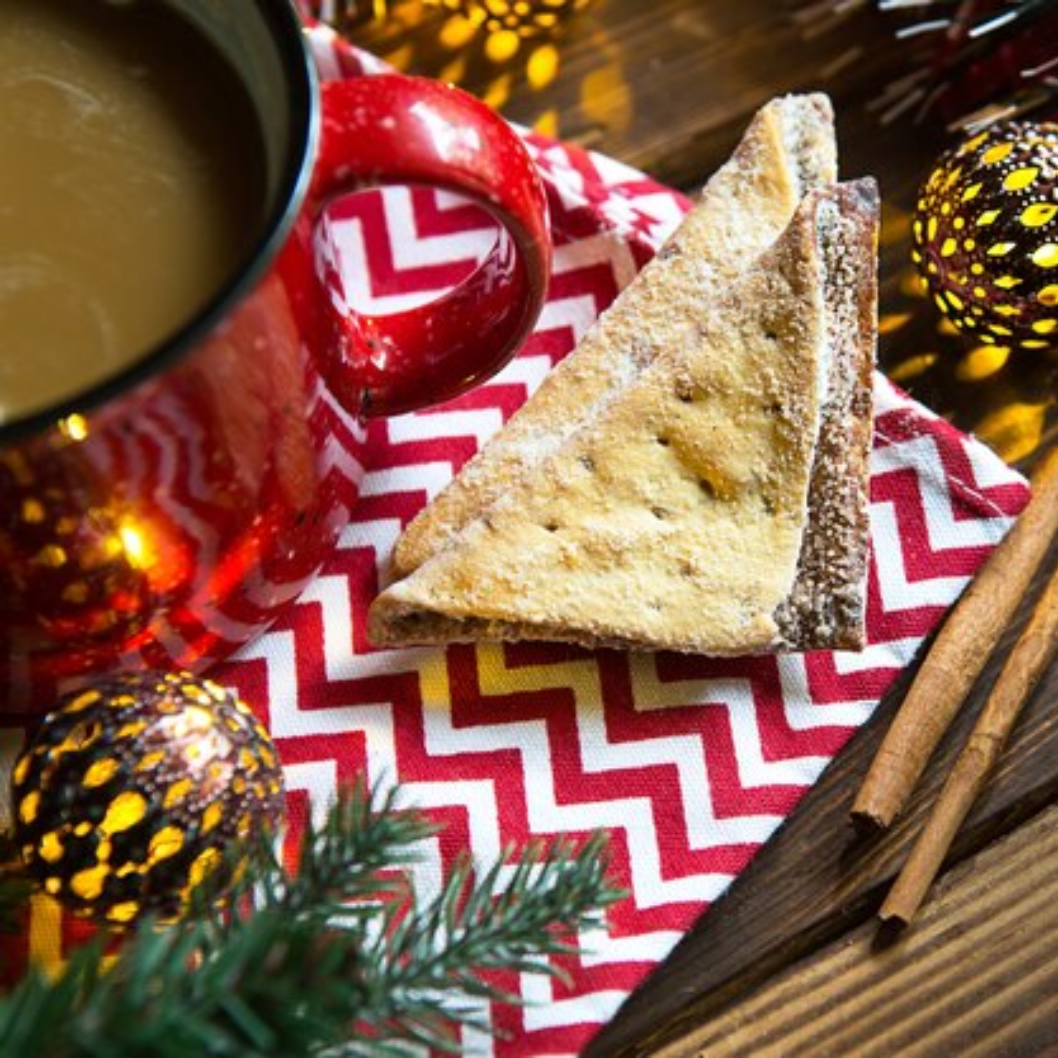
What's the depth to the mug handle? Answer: approximately 0.504 m
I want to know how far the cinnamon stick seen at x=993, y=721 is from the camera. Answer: approximately 0.539 m
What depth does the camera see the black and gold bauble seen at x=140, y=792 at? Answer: approximately 0.477 m
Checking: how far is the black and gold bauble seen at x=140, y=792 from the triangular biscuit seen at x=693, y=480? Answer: approximately 0.116 m
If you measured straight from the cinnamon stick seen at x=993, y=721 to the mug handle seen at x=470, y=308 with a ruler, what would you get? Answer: approximately 0.127 m
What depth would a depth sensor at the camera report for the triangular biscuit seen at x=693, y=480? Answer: approximately 0.524 m
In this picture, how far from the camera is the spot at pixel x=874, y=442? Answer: approximately 0.555 m
